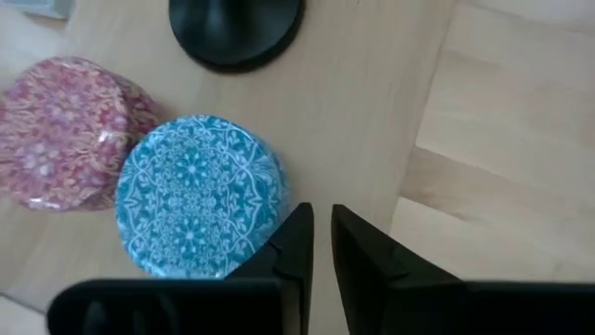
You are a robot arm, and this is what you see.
What distance is there between the spot at pixel [509, 203] and the pink disc located at [64, 132] (millimeters)? Return JSON. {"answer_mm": 303}
Which has the larger distance to the camera, the spot at pixel [351, 67] or the spot at pixel [140, 175]? Return JSON. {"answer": "spot at pixel [351, 67]"}
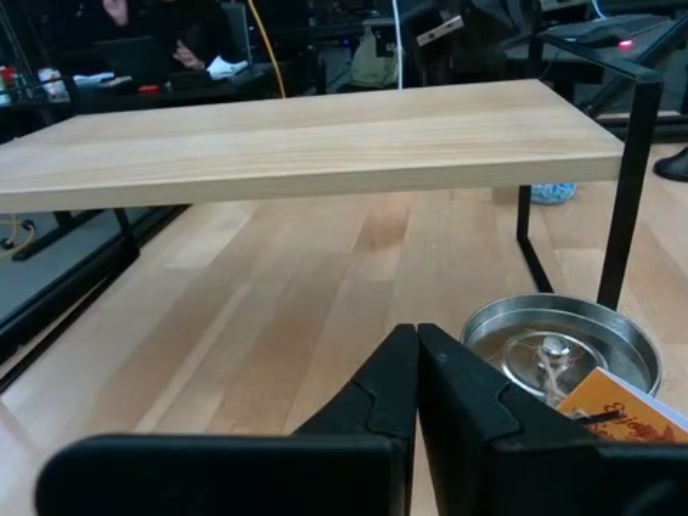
What distance is there between the open metal tin located at [559, 344] and the spot at pixel [43, 437] (millimeters)? Return JSON. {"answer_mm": 309}
Which has the larger distance to the camera, the spot at pixel [510, 45] or the open metal tin located at [559, 344]? Return JSON. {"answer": "spot at pixel [510, 45]"}
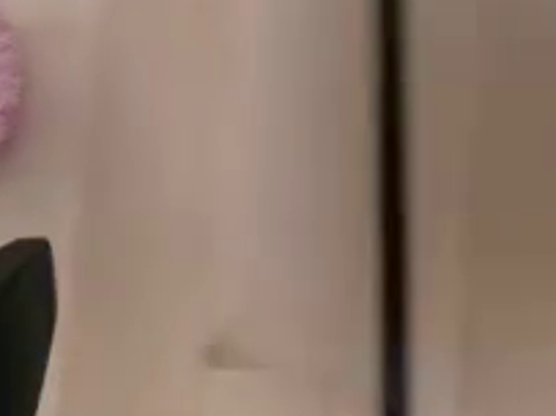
What distance is there between the spot at pixel [393, 94] and the spot at pixel [108, 225] (millimeters)? Return JSON. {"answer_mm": 113}
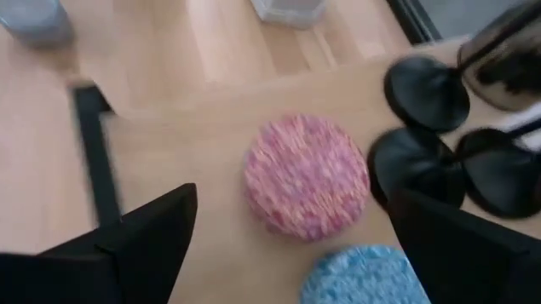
What distance is there between the spot at pixel [216, 60] and the blue disc located at [365, 275] (millimeters)? Return JSON. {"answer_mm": 316}
